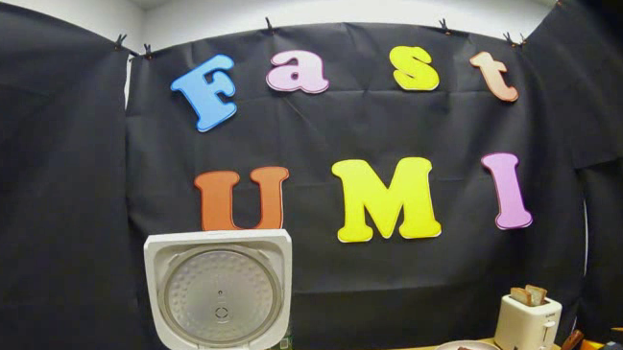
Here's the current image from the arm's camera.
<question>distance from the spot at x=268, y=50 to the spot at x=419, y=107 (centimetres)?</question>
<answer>Approximately 62.0 cm.</answer>
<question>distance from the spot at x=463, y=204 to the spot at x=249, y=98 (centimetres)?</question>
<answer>Approximately 85.5 cm.</answer>
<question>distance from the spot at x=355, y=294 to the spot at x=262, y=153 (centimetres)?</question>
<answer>Approximately 60.8 cm.</answer>
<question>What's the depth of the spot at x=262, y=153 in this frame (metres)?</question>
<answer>About 1.040 m.</answer>
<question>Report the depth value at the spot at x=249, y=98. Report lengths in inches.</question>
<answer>It's 43.1 in away.</answer>
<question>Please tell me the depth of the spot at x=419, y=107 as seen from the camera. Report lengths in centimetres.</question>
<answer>The depth is 106.8 cm.</answer>
